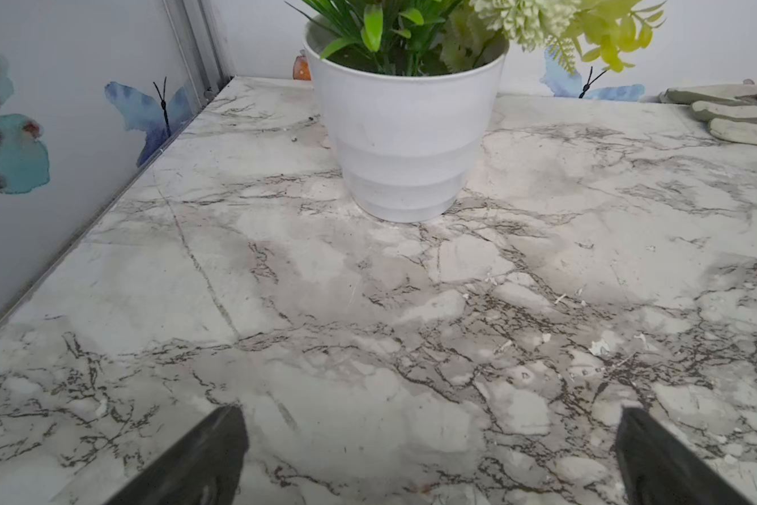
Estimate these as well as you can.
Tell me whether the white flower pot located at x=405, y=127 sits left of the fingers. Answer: Yes.
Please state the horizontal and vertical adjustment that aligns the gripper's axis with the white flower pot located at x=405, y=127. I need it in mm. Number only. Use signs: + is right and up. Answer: -10, 29
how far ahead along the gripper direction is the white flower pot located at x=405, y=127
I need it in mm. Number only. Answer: 146
